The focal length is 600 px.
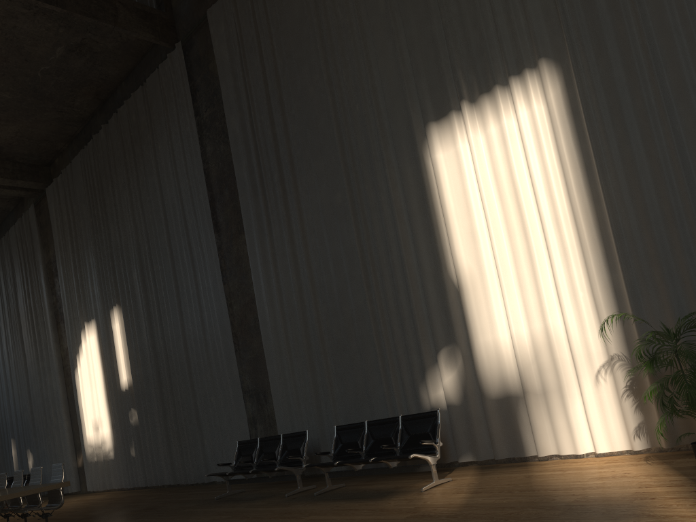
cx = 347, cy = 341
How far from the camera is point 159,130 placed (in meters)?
12.5

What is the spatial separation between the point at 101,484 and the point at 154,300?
557cm

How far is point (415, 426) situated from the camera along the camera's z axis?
722 cm

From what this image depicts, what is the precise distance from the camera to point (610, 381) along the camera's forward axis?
637 cm

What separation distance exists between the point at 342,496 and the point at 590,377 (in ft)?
10.5

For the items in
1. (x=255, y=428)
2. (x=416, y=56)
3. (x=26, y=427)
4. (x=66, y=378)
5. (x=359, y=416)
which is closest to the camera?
(x=416, y=56)

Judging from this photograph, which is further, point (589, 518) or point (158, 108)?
point (158, 108)

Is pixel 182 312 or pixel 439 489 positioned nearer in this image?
pixel 439 489

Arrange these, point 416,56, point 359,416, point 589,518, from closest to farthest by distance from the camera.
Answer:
point 589,518 < point 416,56 < point 359,416

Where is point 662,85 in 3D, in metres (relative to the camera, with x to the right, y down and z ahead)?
(3.06, -2.50, 5.81)

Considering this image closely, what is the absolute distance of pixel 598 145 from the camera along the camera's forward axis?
20.6ft

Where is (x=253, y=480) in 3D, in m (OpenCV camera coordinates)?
(-1.45, 2.12, 9.14)

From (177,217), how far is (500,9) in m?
7.54

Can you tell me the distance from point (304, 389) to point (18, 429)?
48.2ft

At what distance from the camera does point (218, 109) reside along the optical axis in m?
11.3

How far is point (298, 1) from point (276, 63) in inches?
38.4

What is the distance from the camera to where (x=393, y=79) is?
8141mm

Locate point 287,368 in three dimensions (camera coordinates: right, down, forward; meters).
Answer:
(-1.03, 0.46, 10.15)

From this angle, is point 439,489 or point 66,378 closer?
point 439,489

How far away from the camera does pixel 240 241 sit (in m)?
11.0

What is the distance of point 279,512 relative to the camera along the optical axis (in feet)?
22.8

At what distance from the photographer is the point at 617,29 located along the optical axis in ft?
20.0

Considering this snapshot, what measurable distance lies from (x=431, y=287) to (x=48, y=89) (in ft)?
36.1
